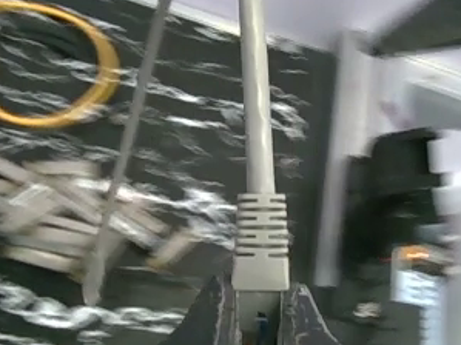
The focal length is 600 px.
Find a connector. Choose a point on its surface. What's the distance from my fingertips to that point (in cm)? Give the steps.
Where the fingertips would meet: pixel (262, 300), depth: about 14.9 cm
Connector: pixel (259, 279), depth: about 13.5 cm
Ahead = object depth - fingertip depth = 13.5 - 14.9 = -1.4 cm
Right of the fingertips: about -0.1 cm
Down from the fingertips: about -0.7 cm
Straight-line distance = sqrt(ahead^2 + right^2 + down^2) = sqrt((-1.4)^2 + (-0.1)^2 + (-0.7)^2) = 1.6 cm
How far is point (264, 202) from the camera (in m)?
0.141
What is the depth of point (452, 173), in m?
0.506
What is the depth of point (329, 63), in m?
0.770
